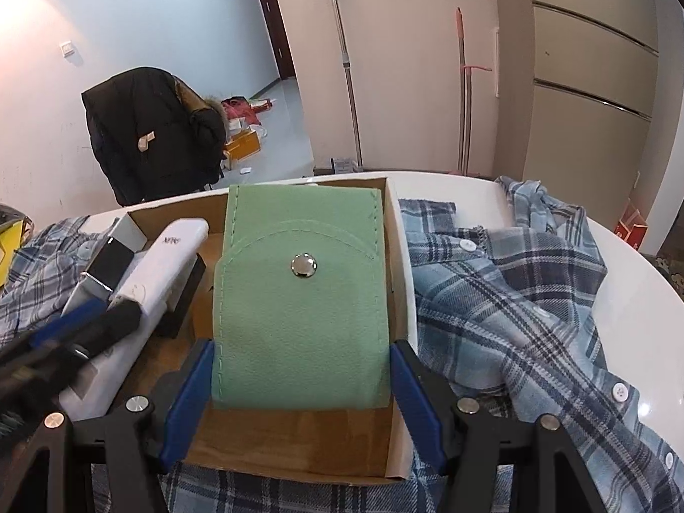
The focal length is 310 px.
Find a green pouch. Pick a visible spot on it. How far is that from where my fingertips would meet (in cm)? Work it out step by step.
Where the fingertips would meet: pixel (301, 348), depth ≈ 12.9 cm
Green pouch: pixel (298, 344), depth ≈ 11.7 cm
Forward = object depth - fingertip depth = 11.7 - 12.9 = -1.2 cm
Right of the fingertips ≈ -0.1 cm
Down from the fingertips ≈ -0.5 cm
Total distance = √(forward² + right² + down²) = √((-1.2)² + (-0.1)² + (-0.5)²) = 1.3 cm
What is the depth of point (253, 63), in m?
3.11
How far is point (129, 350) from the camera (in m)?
0.16
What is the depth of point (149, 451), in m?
0.06
